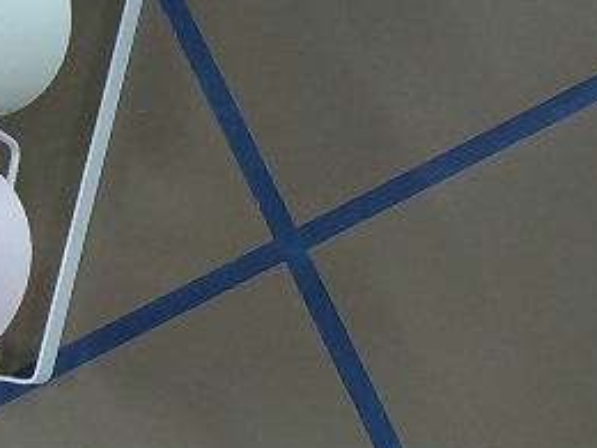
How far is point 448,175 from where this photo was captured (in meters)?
0.43

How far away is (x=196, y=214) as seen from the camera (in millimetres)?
442

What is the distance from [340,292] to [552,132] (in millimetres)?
107

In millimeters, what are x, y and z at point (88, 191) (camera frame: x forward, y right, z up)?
(449, -85, 13)

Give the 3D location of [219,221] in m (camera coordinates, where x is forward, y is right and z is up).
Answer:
(0.440, -0.032, 0.001)

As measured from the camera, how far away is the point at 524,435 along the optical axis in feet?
1.34

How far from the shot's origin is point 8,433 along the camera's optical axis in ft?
1.45

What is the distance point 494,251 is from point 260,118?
0.11m

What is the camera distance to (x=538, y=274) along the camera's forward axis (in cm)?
41.5

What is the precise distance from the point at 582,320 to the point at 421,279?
0.07 meters

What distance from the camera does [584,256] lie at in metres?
0.41

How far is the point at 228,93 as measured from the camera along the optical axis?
447 millimetres

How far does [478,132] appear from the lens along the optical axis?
427 mm

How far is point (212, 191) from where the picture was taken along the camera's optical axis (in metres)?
0.44

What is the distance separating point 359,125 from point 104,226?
112mm

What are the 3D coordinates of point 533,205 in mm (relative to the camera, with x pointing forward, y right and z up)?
(419, 94, 7)

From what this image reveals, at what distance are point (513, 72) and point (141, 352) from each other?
0.19 m

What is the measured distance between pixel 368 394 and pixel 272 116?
120 millimetres
